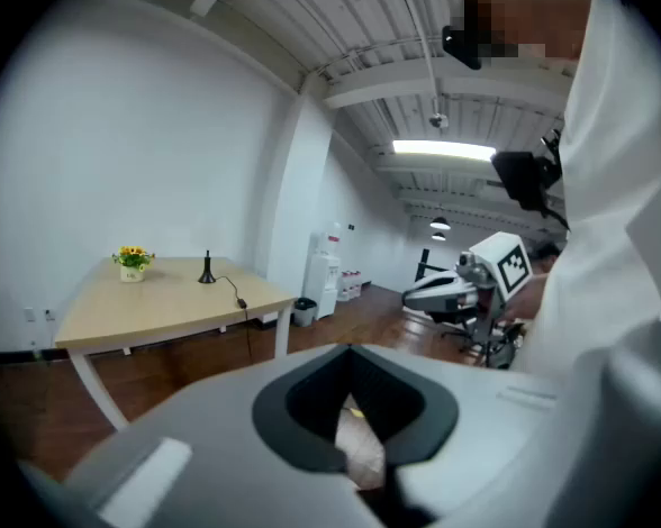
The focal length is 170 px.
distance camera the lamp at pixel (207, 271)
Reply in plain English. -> Along the camera's viewing axis, the lamp at pixel (207, 271) is 80.7 cm out.
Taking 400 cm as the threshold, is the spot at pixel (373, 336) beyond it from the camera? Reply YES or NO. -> NO.
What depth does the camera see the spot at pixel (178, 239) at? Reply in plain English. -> From where the picture was taken, the spot at pixel (178, 239) is about 103.5 cm away.
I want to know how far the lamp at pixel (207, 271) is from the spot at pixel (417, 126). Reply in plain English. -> The Euclidean distance from the lamp at pixel (207, 271) to the spot at pixel (417, 126) measures 299.6 cm.
